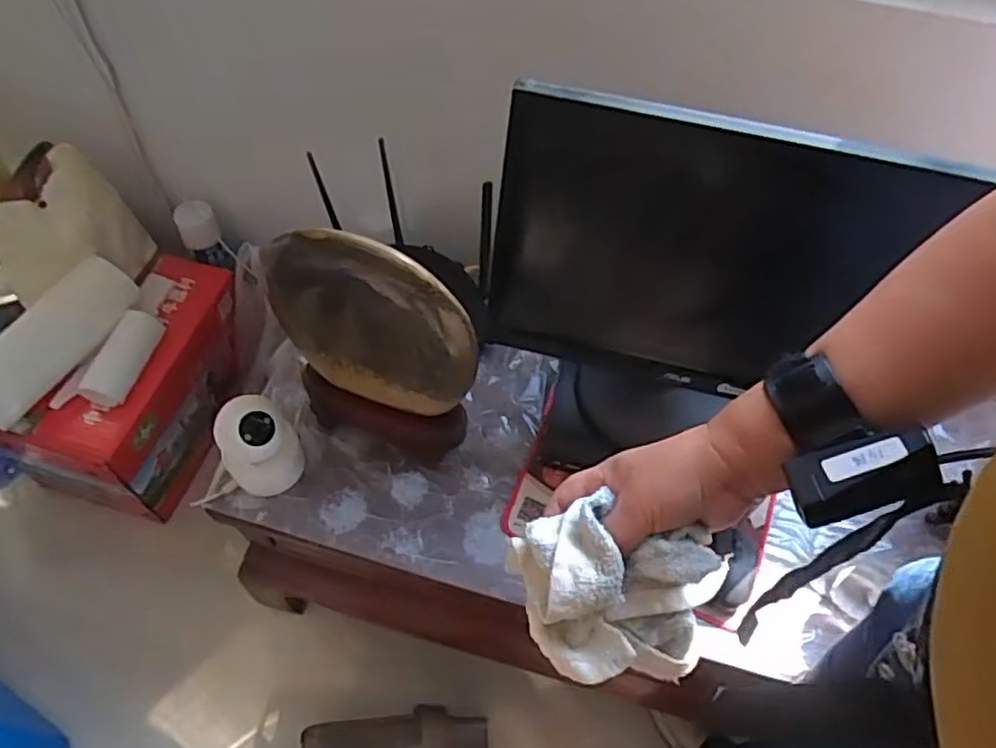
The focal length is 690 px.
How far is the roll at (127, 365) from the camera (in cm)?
106.1
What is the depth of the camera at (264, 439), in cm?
77.4
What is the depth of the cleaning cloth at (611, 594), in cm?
42.9
